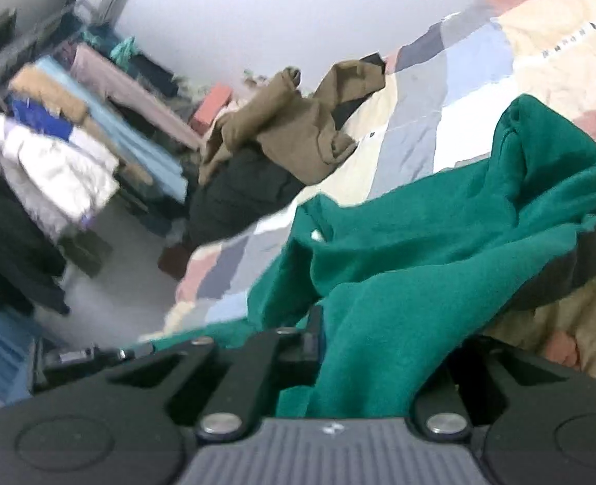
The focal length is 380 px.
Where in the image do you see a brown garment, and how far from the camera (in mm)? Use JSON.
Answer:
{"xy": [298, 123], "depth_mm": 970}

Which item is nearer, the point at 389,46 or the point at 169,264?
the point at 389,46

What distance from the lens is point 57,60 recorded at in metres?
1.670

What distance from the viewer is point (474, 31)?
0.742 meters

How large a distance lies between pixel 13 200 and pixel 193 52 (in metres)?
1.494

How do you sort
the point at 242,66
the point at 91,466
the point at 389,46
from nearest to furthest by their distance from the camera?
the point at 91,466, the point at 389,46, the point at 242,66

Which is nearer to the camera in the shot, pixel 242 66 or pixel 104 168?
pixel 104 168

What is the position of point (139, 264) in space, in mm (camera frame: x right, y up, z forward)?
(-1060, -157, 2427)

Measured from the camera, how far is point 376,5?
1749mm

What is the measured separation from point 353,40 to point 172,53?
4.053ft

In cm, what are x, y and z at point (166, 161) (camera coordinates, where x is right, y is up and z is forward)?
(-70.9, 42.3, 194.3)

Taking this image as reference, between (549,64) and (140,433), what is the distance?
68.3cm

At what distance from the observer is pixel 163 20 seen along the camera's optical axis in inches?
82.88

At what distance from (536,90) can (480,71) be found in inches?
7.56

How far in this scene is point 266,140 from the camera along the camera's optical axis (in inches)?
38.51

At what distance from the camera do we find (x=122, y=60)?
1.857 metres

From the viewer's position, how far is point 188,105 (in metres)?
2.249

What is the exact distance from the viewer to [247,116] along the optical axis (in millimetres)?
973
